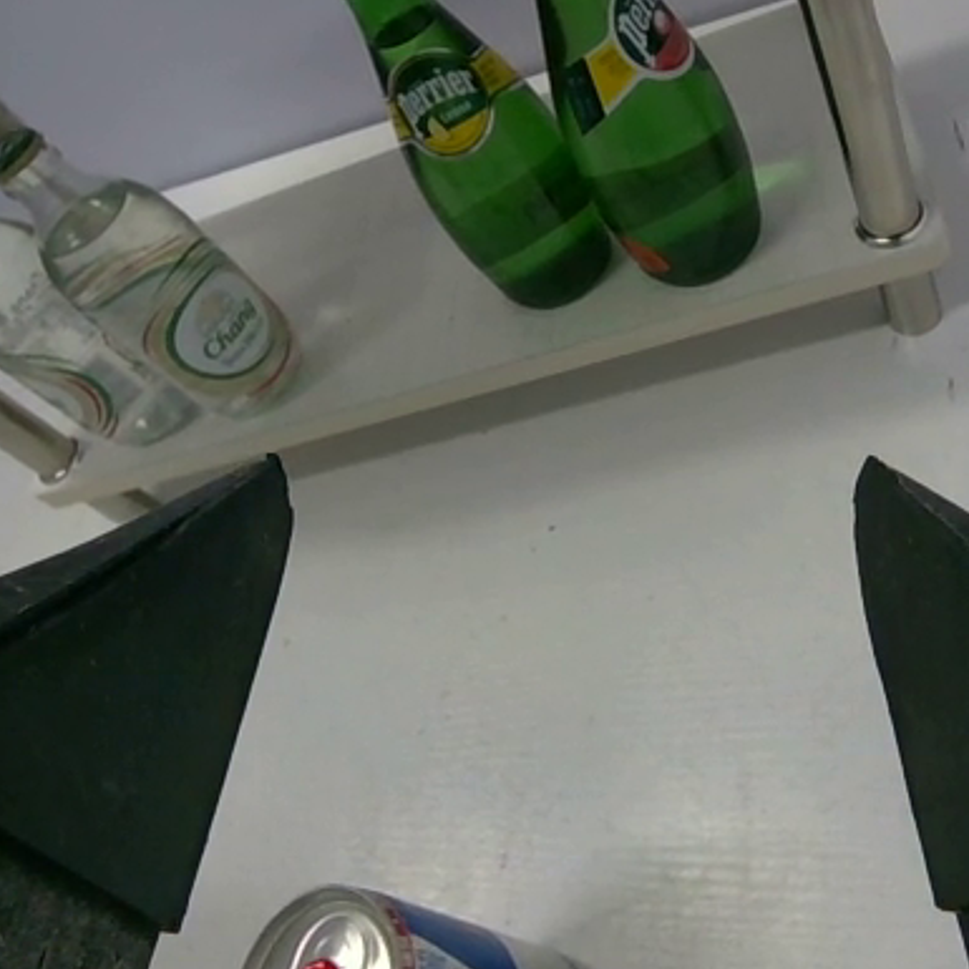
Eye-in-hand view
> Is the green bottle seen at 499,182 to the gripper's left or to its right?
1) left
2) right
1
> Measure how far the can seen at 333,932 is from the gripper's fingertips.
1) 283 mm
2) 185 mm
2
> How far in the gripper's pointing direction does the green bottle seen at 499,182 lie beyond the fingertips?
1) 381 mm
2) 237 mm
2
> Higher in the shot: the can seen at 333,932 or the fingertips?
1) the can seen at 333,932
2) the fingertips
2
